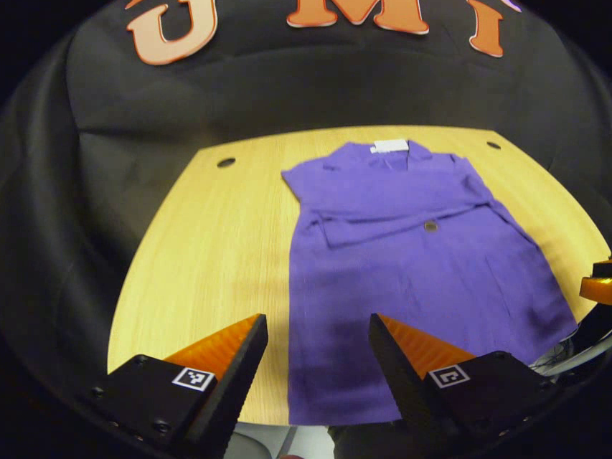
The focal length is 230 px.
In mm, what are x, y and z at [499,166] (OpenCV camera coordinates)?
(559, -204, 464)

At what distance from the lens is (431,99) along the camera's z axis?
56.5cm

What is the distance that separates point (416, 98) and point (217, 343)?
2.726 ft

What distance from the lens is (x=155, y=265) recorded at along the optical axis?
364mm

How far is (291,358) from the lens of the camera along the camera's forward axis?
226 mm

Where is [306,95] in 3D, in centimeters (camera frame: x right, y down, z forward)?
(-0.4, -45.6, 58.3)

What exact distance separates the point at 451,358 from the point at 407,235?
274 mm

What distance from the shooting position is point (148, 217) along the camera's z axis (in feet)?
2.760

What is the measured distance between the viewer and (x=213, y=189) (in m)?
0.528

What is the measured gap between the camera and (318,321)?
256mm

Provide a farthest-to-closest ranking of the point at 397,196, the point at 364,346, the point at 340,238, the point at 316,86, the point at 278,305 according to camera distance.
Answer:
1. the point at 316,86
2. the point at 397,196
3. the point at 340,238
4. the point at 278,305
5. the point at 364,346

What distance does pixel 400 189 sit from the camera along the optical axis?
41.9 cm

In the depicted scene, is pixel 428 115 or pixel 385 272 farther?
pixel 428 115

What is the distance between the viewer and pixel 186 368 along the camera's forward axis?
0.070 m

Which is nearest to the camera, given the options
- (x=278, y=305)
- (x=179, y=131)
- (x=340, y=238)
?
(x=278, y=305)

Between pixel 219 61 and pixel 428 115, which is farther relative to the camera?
pixel 428 115

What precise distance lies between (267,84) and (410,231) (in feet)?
1.958

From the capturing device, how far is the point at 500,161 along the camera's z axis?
48.3 centimetres

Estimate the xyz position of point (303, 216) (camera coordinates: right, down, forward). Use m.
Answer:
(-0.005, -0.026, 0.393)

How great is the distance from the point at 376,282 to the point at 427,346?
7.51 inches

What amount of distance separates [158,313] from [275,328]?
0.653 feet

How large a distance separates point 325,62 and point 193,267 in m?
0.656
